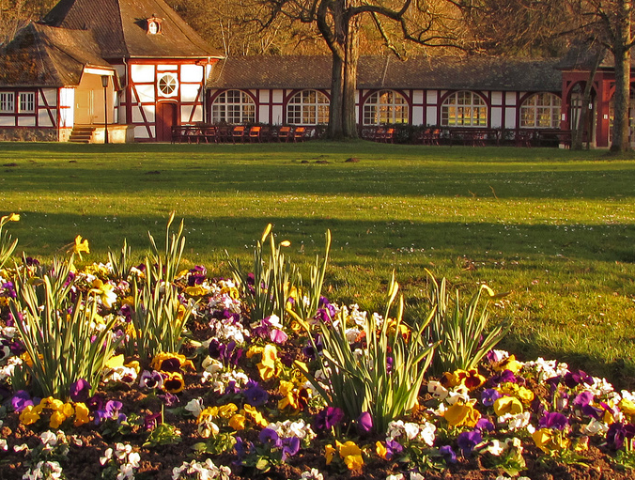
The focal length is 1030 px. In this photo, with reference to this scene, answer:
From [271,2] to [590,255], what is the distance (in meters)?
24.1

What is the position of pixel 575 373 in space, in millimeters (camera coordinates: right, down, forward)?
(1291, 661, 5433)

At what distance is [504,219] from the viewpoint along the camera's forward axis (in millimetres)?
13149

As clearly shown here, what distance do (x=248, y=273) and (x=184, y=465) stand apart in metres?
4.02

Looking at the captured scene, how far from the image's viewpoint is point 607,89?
44.8 metres

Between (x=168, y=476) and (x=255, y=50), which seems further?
(x=255, y=50)

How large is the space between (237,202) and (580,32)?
70.9 feet

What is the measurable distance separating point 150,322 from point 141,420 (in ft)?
2.94

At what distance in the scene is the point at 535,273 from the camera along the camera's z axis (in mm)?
9004

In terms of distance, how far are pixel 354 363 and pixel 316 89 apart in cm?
4526

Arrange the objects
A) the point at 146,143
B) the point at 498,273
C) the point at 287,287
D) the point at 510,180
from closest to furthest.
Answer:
the point at 287,287 → the point at 498,273 → the point at 510,180 → the point at 146,143

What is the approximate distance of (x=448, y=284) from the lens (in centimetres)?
825

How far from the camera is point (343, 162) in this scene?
25.5 meters

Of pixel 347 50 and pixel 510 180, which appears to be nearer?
pixel 510 180

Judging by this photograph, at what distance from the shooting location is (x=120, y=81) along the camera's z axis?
48.1 meters

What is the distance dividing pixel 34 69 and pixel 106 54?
4.62m

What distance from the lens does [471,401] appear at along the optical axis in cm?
481

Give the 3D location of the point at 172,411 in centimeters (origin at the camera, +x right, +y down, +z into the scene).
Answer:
(-68, 80, 488)

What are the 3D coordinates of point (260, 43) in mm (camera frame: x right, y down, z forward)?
(-2514, -8721, 45333)

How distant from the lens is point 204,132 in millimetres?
47627

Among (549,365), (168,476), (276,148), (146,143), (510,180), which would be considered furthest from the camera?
(146,143)

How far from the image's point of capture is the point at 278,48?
55.0 metres

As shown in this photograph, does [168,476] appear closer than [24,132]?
Yes
